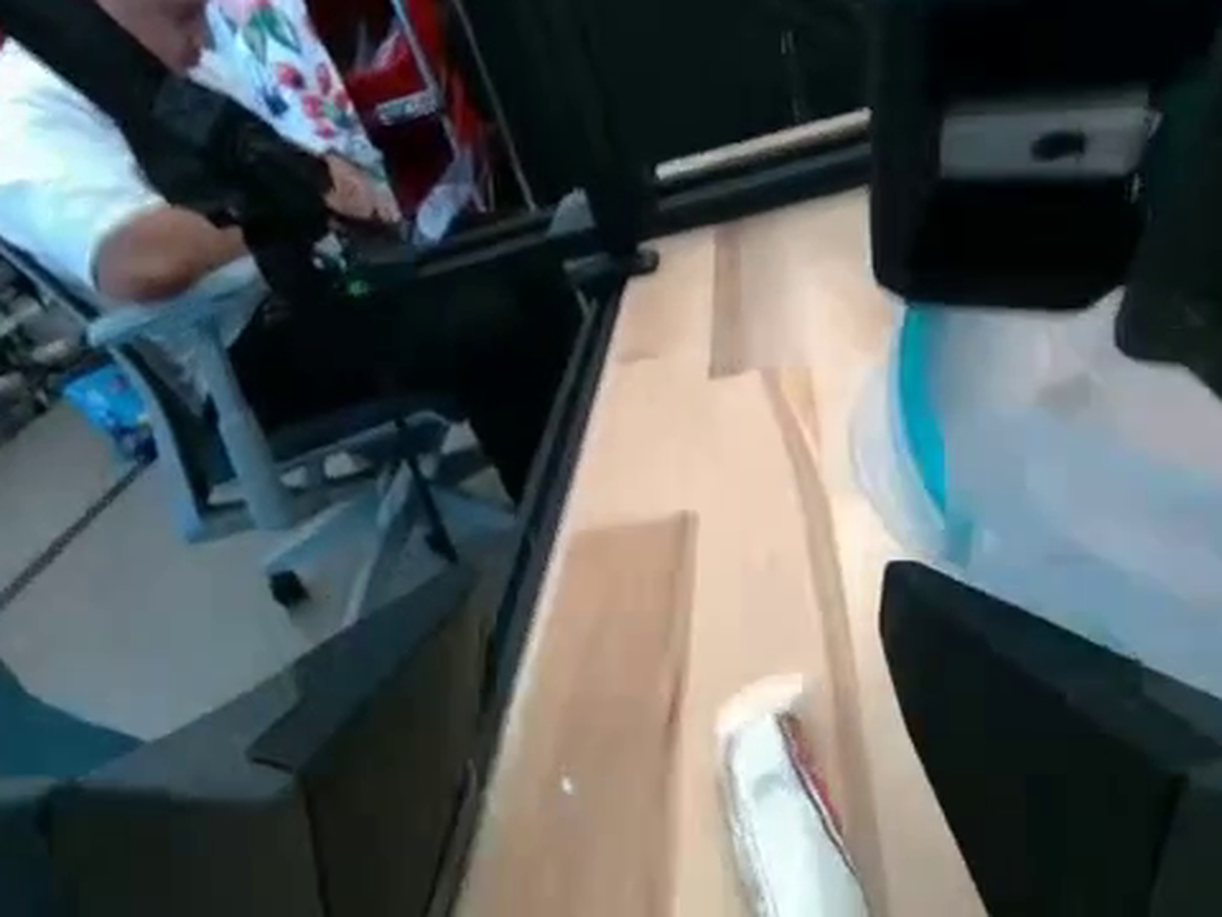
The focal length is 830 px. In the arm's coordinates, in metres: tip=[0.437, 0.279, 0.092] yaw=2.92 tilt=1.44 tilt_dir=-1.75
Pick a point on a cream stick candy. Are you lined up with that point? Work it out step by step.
Cream stick candy: at (772, 790)
Going straight down, the gripper lands: below the picture
Offset right in the picture ≈ 0.000 m
Offset up in the picture ≈ 0.028 m
Picture right, in the arm's axes = (cos(yaw), sin(yaw)) = (cos(2.92), sin(2.92)) = (-0.976, 0.220)
Picture up, in the arm's axes = (-sin(yaw), cos(yaw)) = (-0.220, -0.976)
Move = offset right × picture right + offset up × picture up = 0.000 × (-0.976, 0.220) + 0.028 × (-0.220, -0.976) = (-0.006, -0.027) m
New position = tip + move = (0.437, 0.279) + (-0.006, -0.027) = (0.431, 0.252) m
Distance to move = √((-0.006)² + (-0.027)²) = 0.028 m
Lined up (within 0.02 m)? 0.028 ≥ 0.02, so no
